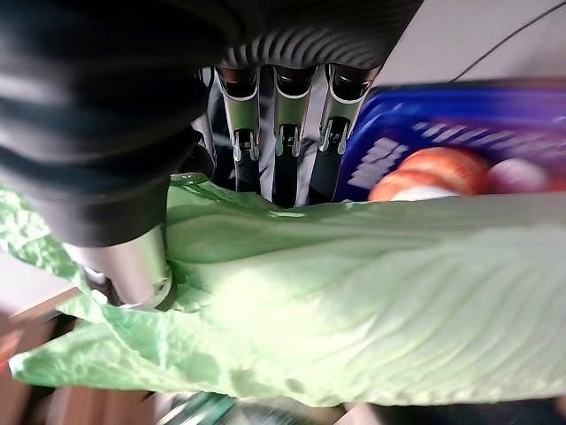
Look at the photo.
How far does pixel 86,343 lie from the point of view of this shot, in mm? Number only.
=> 122
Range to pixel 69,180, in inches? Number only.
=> 2.2
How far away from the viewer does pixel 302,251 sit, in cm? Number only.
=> 10.7
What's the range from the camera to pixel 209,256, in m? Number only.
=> 0.103
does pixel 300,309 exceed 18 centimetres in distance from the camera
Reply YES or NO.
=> NO
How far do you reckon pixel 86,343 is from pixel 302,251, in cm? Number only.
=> 10.1
